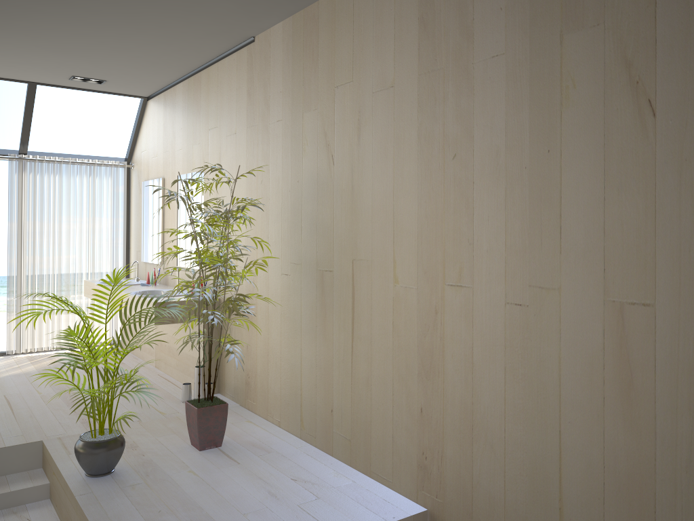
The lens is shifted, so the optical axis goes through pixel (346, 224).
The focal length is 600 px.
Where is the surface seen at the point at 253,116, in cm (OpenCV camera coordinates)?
(-69, -80, 443)

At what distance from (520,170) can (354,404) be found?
1677 millimetres

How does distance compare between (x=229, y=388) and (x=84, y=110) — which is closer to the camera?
(x=229, y=388)

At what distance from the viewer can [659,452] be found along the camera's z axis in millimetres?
1983

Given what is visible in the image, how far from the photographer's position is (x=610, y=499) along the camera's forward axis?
2.12m

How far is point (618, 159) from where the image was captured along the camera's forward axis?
2.11m

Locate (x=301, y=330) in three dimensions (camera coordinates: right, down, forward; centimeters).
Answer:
(-29, 67, 384)

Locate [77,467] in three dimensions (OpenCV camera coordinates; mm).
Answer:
(-1507, 1356, 3357)

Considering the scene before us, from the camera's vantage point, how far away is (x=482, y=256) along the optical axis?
8.58ft

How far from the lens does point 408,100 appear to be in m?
3.02

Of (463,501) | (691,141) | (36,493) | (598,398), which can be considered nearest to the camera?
(691,141)

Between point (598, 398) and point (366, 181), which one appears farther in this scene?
point (366, 181)

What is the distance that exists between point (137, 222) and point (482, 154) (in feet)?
16.7

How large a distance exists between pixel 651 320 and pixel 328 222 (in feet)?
6.51

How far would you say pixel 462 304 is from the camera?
2.71m

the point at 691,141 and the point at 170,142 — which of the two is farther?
the point at 170,142

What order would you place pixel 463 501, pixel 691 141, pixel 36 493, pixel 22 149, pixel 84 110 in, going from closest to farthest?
pixel 691 141
pixel 463 501
pixel 36 493
pixel 22 149
pixel 84 110

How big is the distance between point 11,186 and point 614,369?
610cm

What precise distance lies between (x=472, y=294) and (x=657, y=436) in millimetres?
906

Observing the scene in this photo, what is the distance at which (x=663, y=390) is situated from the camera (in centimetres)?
197

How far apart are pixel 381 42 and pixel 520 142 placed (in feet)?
3.67

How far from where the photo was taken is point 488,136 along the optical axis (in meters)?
2.59

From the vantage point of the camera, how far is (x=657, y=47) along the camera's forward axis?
2.00m
